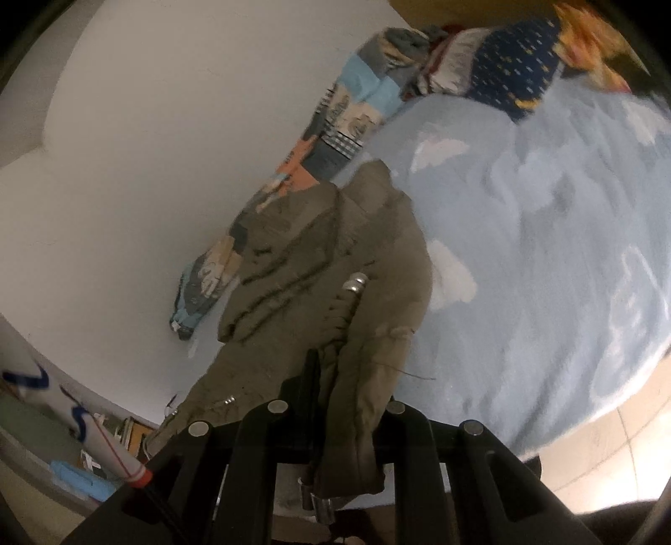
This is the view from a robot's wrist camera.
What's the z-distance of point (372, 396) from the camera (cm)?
8.3 cm.

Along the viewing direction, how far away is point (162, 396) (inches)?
35.7 in.

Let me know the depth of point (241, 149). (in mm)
1126 mm.

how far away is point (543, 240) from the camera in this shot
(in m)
0.178 m.

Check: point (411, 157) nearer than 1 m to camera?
Yes.

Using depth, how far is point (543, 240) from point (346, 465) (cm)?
24.6 cm.

